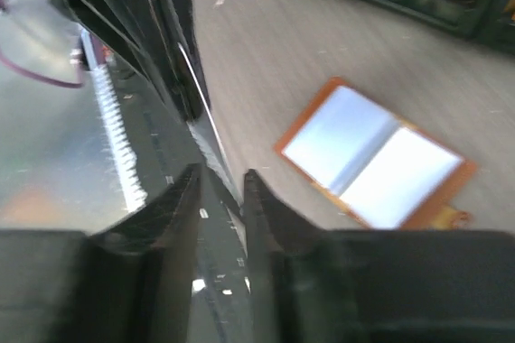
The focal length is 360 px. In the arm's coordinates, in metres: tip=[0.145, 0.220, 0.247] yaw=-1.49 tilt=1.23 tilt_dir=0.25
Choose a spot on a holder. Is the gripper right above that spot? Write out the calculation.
Holder: at (375, 153)
Where the gripper would land: (325, 215)
Offset right in the picture ≈ 0.053 m
Offset up in the picture ≈ 0.054 m
Picture right, in the arm's axes = (cos(yaw), sin(yaw)) = (cos(-1.49), sin(-1.49)) = (0.081, -0.997)
Picture up, in the arm's axes = (-sin(yaw), cos(yaw)) = (0.997, 0.081)
Move = offset right * picture right + offset up * picture up = 0.053 * (0.081, -0.997) + 0.054 * (0.997, 0.081) = (0.058, -0.048) m
New position = tip + move = (0.145, 0.220) + (0.058, -0.048) = (0.203, 0.172) m
Length of the move = sqrt(0.058^2 + (-0.048)^2) = 0.075 m
Lined up (within 0.02 m)? 0.075 >= 0.02, so no
